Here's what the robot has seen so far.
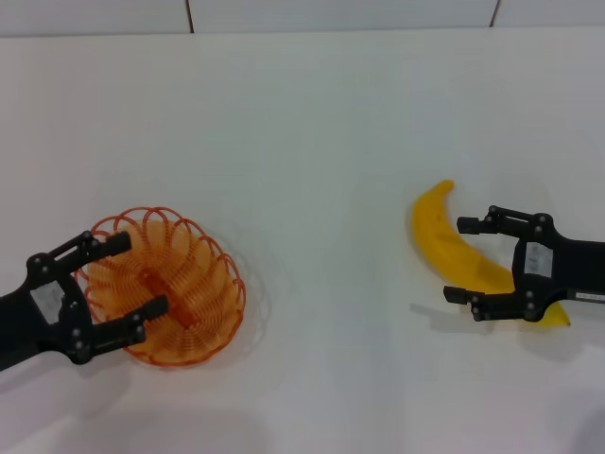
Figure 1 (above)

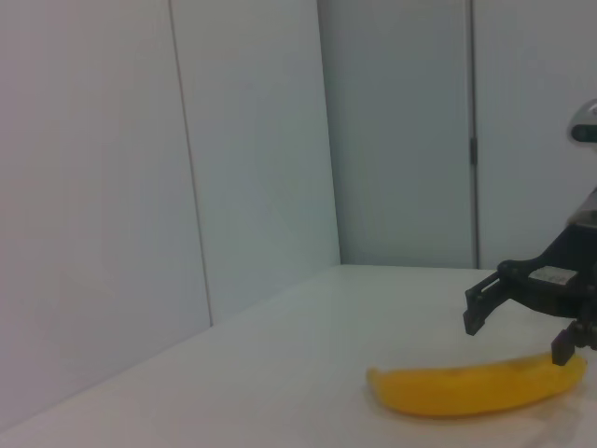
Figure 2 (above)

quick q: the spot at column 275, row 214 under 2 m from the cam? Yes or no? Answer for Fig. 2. yes
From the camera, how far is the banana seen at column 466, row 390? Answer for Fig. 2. approx. 0.474 m
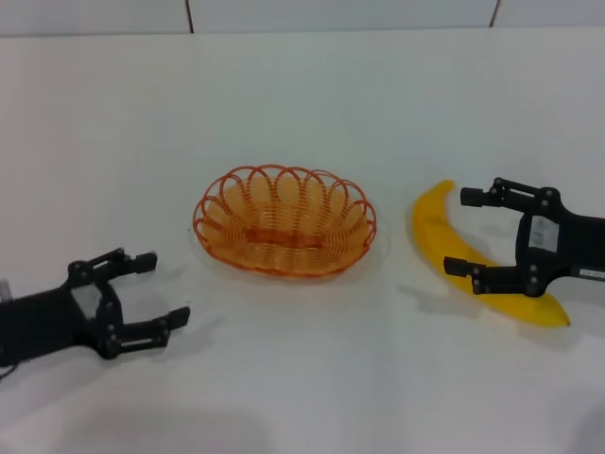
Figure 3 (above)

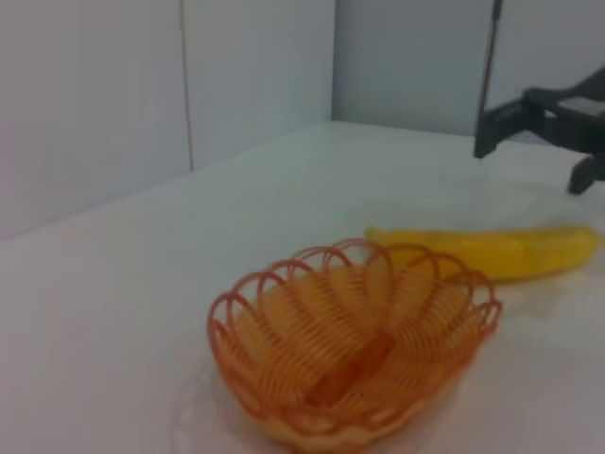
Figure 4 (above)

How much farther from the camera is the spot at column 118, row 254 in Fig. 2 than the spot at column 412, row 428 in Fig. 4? 0.317 m
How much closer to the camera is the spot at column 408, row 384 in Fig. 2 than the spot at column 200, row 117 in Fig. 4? 0.211 m
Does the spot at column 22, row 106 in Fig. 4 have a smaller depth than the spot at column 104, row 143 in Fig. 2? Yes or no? yes
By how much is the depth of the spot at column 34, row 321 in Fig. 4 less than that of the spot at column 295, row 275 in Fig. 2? 0.532 m
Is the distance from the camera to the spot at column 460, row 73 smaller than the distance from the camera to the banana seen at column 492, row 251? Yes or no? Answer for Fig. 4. no
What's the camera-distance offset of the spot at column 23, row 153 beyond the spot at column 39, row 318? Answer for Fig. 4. approx. 0.099 m
